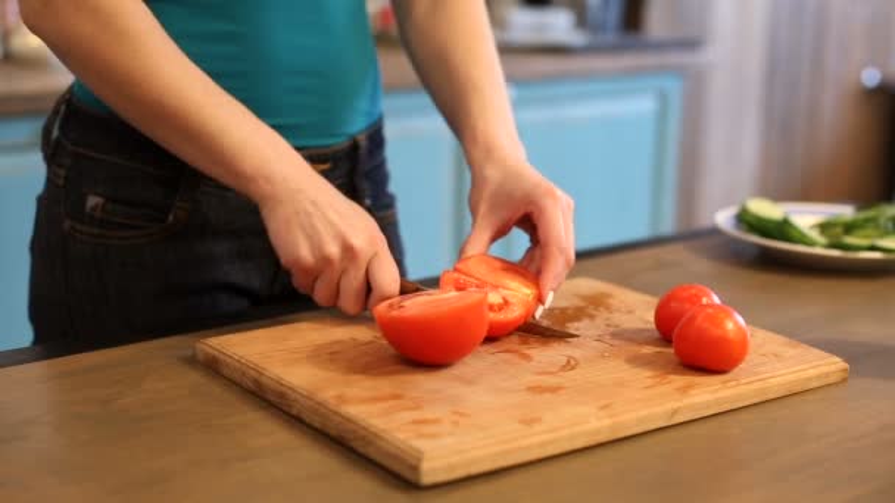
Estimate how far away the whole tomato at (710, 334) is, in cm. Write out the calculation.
Opposite edges: (671, 339), (750, 338)
Physical span: about 6.6 cm
Span in the image = sqrt((750 - 671)^2 + (339 - 338)^2) = 79 px
Focal length: about 1210 px
Distance from the camera = focal length * physical span / span in the image = 1210 * 6.6 / 79 = 101.1 cm
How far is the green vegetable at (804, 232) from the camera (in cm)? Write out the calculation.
Opposite edges: (781, 228), (827, 241)
Physical span: about 5.8 cm
Span in the image = sqrt((827 - 781)^2 + (241 - 228)^2) = 48 px
Distance from the camera = focal length * physical span / span in the image = 1210 * 5.8 / 48 = 146.2 cm
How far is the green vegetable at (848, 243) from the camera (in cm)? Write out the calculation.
Opposite edges: (829, 241), (872, 244)
Physical span: about 5.2 cm
Span in the image = sqrt((872 - 829)^2 + (244 - 241)^2) = 43 px
Distance from the camera = focal length * physical span / span in the image = 1210 * 5.2 / 43 = 146.3 cm
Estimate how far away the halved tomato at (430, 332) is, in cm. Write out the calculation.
Opposite edges: (377, 327), (488, 310)
Physical span: about 9.4 cm
Span in the image = sqrt((488 - 377)^2 + (327 - 310)^2) = 112 px
Distance from the camera = focal length * physical span / span in the image = 1210 * 9.4 / 112 = 101.6 cm
